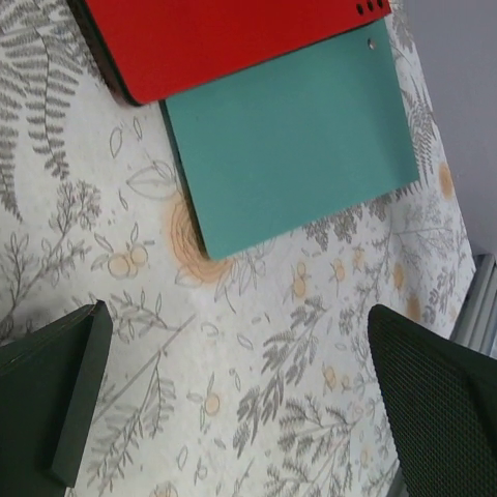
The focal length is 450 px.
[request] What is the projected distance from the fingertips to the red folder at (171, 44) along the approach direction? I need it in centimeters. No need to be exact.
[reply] 11 centimeters.
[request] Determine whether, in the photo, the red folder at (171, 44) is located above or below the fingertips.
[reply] The red folder at (171, 44) appears above the fingertips in the photo.
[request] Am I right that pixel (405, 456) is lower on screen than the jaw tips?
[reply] Yes.
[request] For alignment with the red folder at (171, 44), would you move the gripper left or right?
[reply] From what I can see, left.
